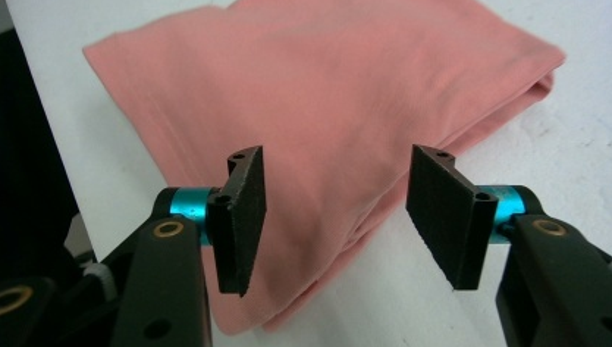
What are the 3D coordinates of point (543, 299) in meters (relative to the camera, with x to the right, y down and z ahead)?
(0.040, 0.021, 0.054)

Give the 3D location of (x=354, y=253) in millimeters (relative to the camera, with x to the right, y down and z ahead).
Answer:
(22, 37, 147)

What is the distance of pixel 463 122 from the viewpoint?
0.412ft

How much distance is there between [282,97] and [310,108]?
1.5cm

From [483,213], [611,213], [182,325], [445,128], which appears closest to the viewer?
[182,325]

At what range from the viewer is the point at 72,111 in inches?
7.50

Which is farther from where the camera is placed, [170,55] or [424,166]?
[170,55]

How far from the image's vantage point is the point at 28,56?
0.691 feet

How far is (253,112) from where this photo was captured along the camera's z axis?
5.40 inches

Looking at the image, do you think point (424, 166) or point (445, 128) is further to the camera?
point (445, 128)

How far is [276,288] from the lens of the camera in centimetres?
10.4

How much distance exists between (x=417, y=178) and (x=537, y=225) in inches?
1.29

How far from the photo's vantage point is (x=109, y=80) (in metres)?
0.15

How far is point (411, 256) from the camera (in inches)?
5.71

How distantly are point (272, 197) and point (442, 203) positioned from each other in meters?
0.06

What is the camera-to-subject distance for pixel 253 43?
0.16 metres

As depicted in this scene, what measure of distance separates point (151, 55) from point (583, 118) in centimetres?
22.3

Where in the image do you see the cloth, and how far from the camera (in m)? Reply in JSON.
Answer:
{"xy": [326, 106], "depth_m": 0.134}
